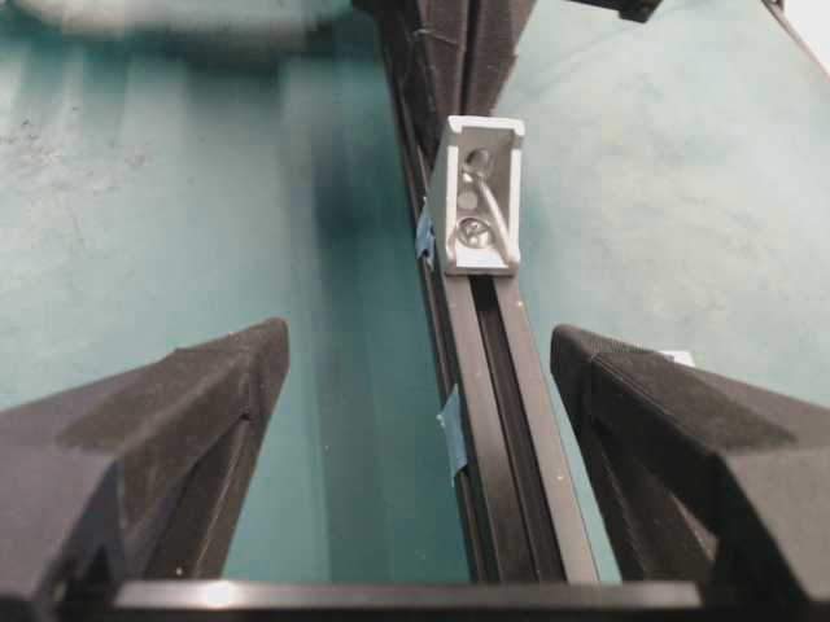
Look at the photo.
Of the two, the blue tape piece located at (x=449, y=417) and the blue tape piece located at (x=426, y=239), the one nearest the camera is the blue tape piece located at (x=449, y=417).
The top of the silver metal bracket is 6 centimetres above the table.
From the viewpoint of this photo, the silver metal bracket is 21 centimetres away.
